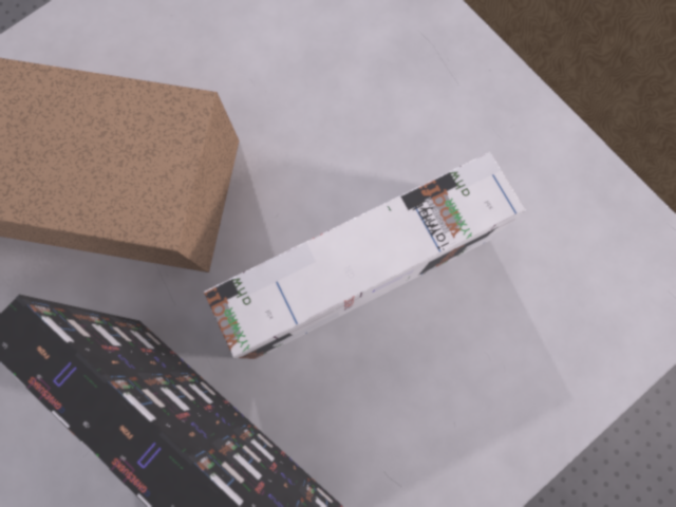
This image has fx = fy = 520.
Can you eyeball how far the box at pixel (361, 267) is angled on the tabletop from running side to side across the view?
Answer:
27 degrees.
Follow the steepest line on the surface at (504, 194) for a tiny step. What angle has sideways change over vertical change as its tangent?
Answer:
90 degrees.
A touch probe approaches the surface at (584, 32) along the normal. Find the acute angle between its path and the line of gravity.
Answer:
90 degrees.
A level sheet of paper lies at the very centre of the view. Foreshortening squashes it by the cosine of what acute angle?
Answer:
12 degrees.
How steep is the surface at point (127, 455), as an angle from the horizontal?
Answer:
0 degrees.
